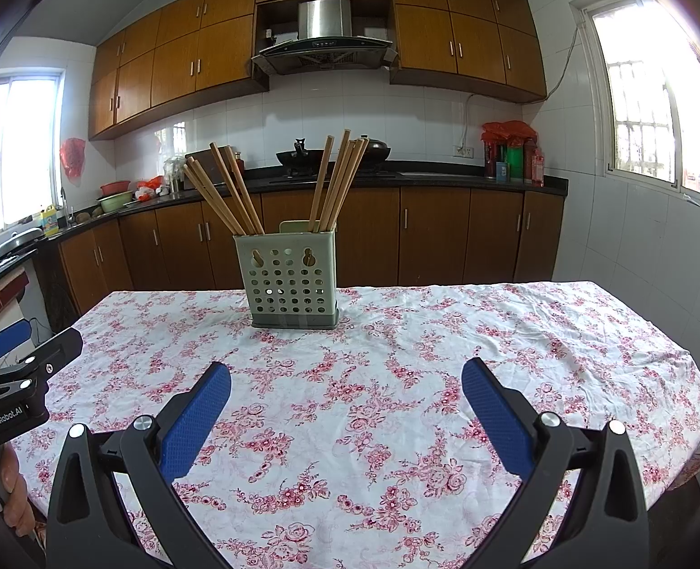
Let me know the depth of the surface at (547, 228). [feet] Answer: 4.5
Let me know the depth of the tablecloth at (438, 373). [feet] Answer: 0.9
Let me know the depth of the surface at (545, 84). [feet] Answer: 3.7
